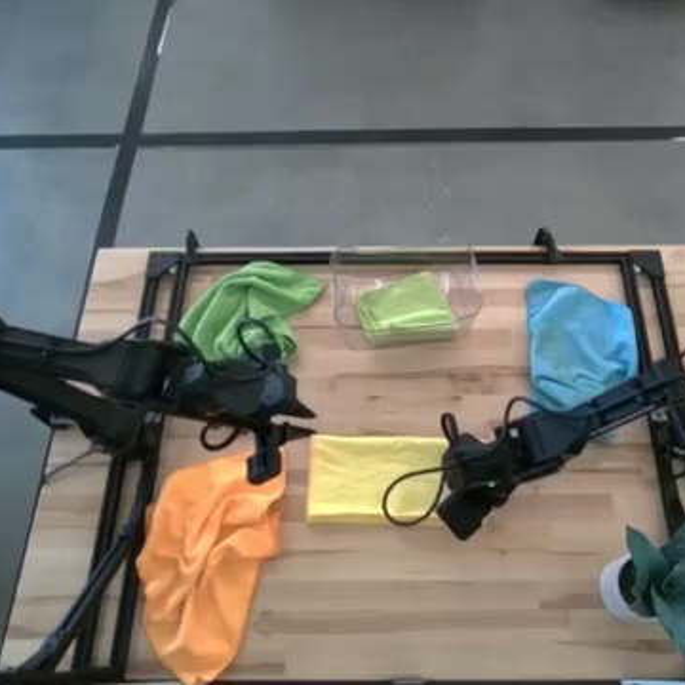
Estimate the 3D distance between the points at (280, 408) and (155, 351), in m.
0.159
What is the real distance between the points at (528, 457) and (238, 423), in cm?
37.2
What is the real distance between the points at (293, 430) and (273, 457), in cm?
6.9
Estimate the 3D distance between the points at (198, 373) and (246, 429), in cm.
14.4
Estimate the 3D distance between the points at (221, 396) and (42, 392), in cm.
32.8
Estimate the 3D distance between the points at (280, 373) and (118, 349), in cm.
18.4
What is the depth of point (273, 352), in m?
0.815
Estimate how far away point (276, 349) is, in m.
0.823
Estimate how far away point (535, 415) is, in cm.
79.0
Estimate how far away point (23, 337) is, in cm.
67.4
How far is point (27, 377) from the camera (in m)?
0.797
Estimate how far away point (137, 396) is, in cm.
67.1
